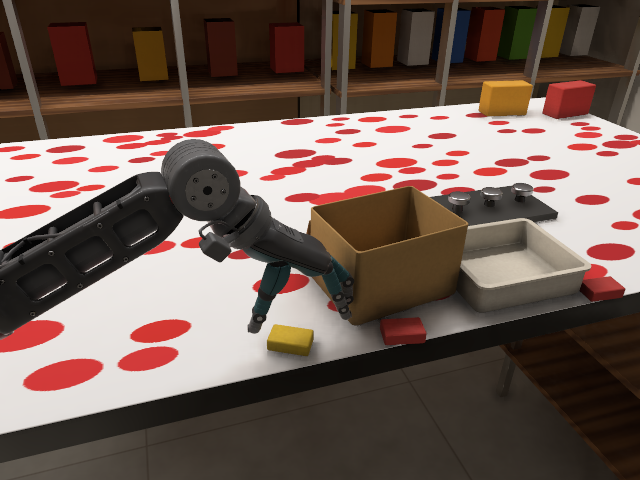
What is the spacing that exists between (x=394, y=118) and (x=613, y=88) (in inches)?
92.85

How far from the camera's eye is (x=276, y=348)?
655mm

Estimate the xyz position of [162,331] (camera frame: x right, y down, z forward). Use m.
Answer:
(-0.210, 0.122, 0.690)

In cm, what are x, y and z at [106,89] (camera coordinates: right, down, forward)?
(-98.6, -69.5, 238.7)

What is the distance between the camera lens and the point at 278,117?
10.321 ft

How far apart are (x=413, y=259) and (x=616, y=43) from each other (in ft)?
10.324

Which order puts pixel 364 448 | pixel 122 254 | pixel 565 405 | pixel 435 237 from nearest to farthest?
pixel 122 254 → pixel 435 237 → pixel 565 405 → pixel 364 448

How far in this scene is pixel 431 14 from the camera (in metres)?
2.715

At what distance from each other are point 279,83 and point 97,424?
218.1 cm

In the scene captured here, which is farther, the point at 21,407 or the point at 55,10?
the point at 55,10

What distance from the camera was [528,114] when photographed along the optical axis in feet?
5.090

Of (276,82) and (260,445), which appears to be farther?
(276,82)

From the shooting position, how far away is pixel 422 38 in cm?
276.5

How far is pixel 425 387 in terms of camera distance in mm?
1620

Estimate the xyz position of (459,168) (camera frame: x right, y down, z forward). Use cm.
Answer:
(32.0, -16.4, 118.6)

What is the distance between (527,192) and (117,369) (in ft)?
2.548

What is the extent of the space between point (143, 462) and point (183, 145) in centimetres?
113.7

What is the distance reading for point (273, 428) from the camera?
1.477 metres

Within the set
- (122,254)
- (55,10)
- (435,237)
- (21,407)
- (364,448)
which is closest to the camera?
(122,254)

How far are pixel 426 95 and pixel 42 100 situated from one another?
7.433ft

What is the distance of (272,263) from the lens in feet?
1.922

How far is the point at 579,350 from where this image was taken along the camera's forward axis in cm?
148.8

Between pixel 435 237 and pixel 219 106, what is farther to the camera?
pixel 219 106
